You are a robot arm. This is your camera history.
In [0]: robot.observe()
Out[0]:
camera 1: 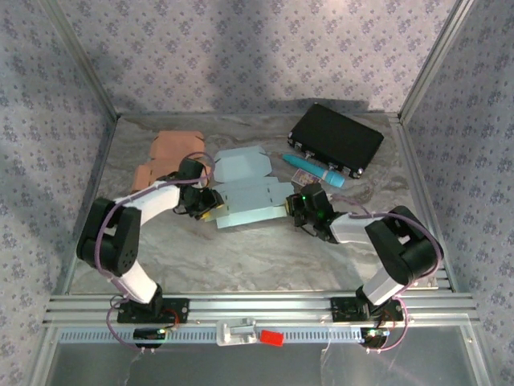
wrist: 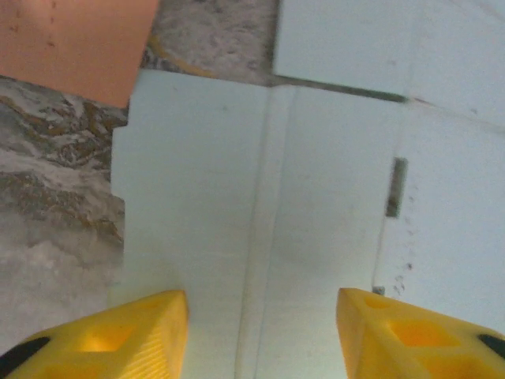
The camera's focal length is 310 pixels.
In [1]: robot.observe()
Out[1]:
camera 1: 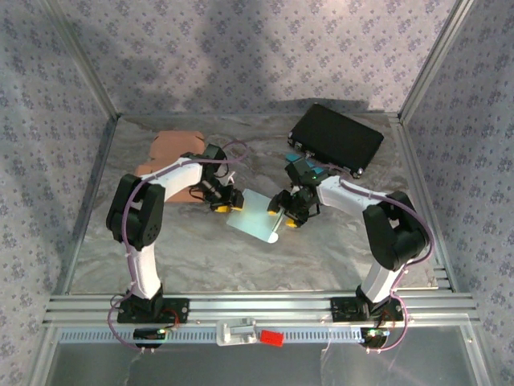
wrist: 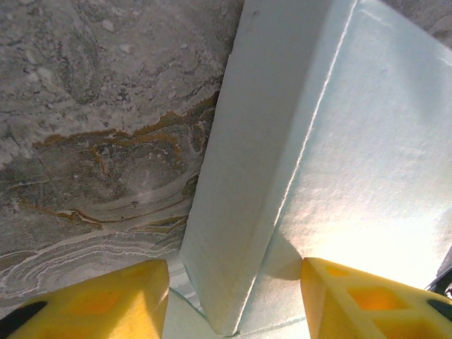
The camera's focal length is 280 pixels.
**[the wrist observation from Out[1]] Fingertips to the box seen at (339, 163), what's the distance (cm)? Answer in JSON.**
{"value_cm": 5.0}

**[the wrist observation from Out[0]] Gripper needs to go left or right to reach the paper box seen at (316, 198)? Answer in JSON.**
{"value": "right"}

